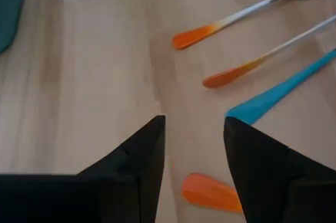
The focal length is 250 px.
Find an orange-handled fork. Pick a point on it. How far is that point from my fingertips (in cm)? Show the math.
Where the fingertips would meet: at (199, 131), depth ≈ 11.0 cm
Orange-handled fork: at (210, 194), depth ≈ 17.6 cm
Ahead = object depth − fingertip depth = 17.6 − 11.0 = 6.6 cm
Right of the fingertips ≈ 1.4 cm
Down from the fingertips ≈ 5.7 cm
Total distance = √(ahead² + right² + down²) = √(6.6² + 1.4² + 5.7²) = 8.8 cm
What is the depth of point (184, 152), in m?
0.197
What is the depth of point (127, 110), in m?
0.231
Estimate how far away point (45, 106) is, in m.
0.269
